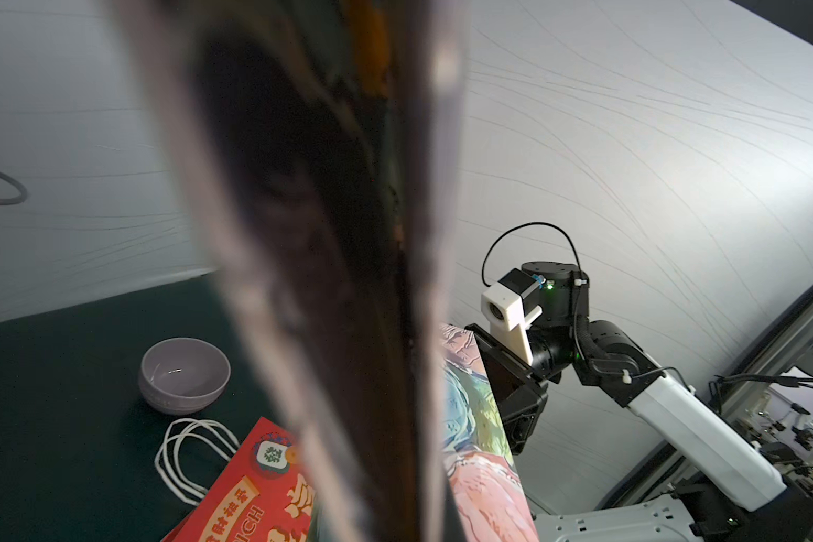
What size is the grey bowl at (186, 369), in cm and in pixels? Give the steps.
Real span ~ 11.4 cm
Opposite edges: (177, 415), (191, 338)
Span in pixels = sqrt((191 - 177)**2 + (415 - 338)**2) = 78 px
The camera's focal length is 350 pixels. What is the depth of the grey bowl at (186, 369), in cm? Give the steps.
Depth = focal length * real span / span in pixels = 350 * 11.4 / 78 = 51.2 cm
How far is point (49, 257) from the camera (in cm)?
50.9
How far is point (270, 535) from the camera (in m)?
0.431
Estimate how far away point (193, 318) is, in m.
0.677
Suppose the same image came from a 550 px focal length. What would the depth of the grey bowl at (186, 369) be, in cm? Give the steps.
Depth = focal length * real span / span in pixels = 550 * 11.4 / 78 = 80.4 cm
